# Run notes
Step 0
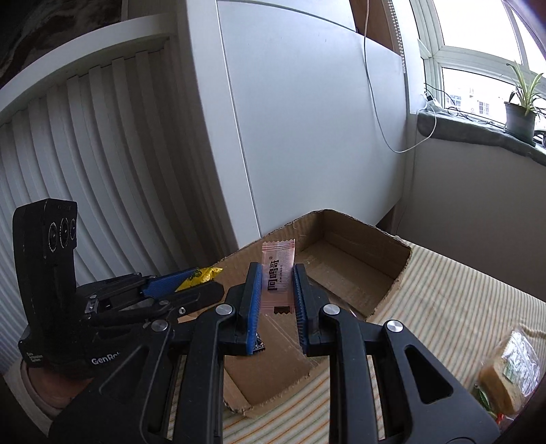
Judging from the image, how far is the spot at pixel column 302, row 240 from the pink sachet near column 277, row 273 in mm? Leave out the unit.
207

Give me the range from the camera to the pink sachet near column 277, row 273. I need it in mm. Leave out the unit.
118

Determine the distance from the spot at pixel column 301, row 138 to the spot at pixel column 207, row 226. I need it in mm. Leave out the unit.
217

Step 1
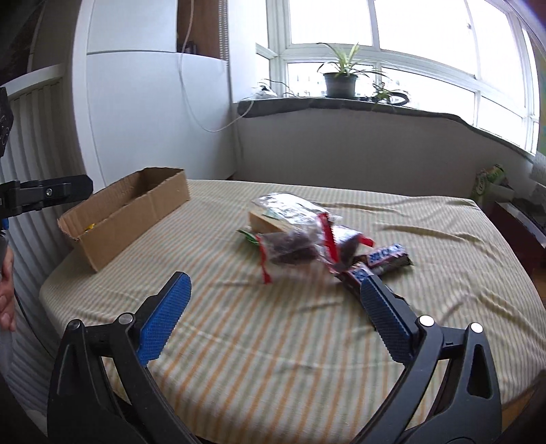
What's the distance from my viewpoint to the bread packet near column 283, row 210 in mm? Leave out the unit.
276

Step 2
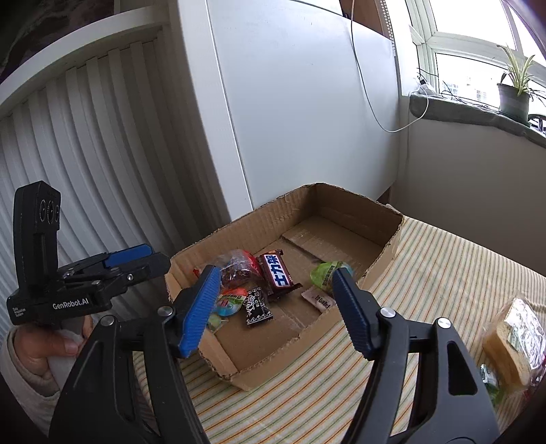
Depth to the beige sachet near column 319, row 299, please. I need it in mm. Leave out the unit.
216

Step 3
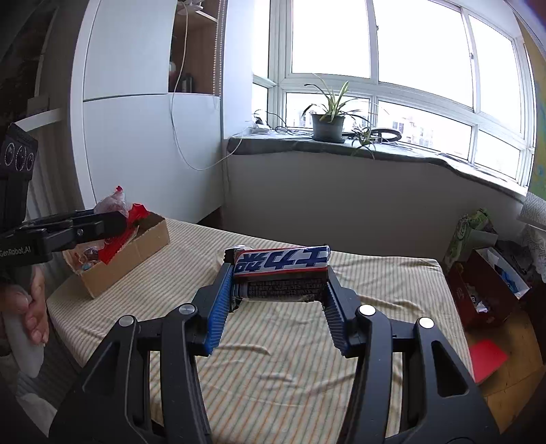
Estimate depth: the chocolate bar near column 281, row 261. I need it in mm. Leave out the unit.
106

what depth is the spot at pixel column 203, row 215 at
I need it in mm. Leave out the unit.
885

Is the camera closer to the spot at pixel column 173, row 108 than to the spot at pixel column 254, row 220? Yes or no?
Yes

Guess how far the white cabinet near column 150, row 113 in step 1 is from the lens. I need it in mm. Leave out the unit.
437

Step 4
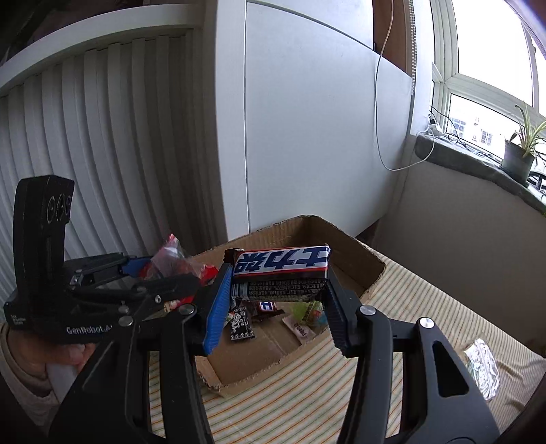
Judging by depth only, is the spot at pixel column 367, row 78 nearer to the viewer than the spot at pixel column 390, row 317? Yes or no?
No

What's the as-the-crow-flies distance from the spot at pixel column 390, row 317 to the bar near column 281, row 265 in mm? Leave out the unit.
242

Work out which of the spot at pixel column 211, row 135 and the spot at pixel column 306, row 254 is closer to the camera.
spot at pixel column 306, row 254

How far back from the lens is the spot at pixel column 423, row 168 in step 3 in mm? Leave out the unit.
635

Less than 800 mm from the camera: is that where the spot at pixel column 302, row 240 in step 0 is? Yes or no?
Yes

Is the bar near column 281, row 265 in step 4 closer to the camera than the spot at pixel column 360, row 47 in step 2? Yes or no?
Yes

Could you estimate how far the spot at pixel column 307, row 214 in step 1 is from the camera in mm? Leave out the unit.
269

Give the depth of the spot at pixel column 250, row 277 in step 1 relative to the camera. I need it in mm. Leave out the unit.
222

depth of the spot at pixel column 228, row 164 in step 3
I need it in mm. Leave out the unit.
914

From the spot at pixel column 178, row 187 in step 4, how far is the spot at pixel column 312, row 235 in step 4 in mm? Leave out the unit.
249

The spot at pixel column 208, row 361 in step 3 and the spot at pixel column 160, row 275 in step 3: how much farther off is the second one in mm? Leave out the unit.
146

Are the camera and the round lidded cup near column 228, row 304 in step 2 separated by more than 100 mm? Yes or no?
Yes

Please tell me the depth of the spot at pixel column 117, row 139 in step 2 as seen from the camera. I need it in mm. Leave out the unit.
245

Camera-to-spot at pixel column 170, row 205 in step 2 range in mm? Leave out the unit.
343

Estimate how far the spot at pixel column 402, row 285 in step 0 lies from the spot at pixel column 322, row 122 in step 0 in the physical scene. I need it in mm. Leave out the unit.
268

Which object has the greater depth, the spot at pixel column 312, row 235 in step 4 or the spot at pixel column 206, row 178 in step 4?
spot at pixel column 312, row 235 in step 4

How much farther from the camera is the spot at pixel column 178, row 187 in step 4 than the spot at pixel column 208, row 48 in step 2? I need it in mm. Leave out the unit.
169

